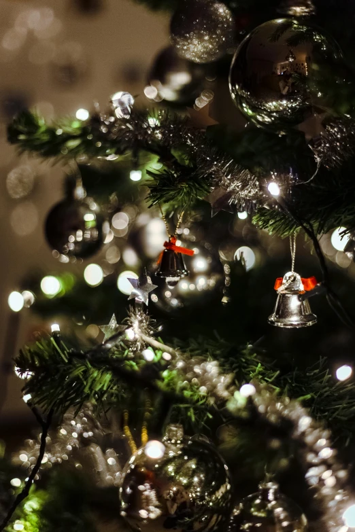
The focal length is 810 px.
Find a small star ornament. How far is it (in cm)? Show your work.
Position in the image: (141, 288)
Edges: (139, 302), (145, 270)
Span in the image = sqrt((145 - 139)^2 + (302 - 270)^2) = 33 px
Physical span ≈ 2.4 cm
Depth = focal length * physical span / span in the image = 810 * 2.4 / 33 = 58.9 cm
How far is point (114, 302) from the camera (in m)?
0.750
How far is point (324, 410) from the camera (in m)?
0.538
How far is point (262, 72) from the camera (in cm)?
49.2
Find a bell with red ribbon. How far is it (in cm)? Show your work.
Position in the image: (293, 302)
Edges: (290, 328), (296, 273)
Span in the image = sqrt((296 - 290)^2 + (328 - 273)^2) = 55 px
Physical span ≈ 3.6 cm
Depth = focal length * physical span / span in the image = 810 * 3.6 / 55 = 53.0 cm
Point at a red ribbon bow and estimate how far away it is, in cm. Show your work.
Position in the image: (305, 282)
Edges: (275, 283), (316, 283)
Span in the image = 316 - 275 = 41 px
Physical span ≈ 2.8 cm
Depth = focal length * physical span / span in the image = 810 * 2.8 / 41 = 55.3 cm
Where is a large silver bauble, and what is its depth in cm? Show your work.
Position in the image: (278, 73)
Edges: (254, 121), (302, 24)
Span in the image = sqrt((302 - 254)^2 + (121 - 24)^2) = 108 px
Physical span ≈ 6.7 cm
Depth = focal length * physical span / span in the image = 810 * 6.7 / 108 = 50.2 cm
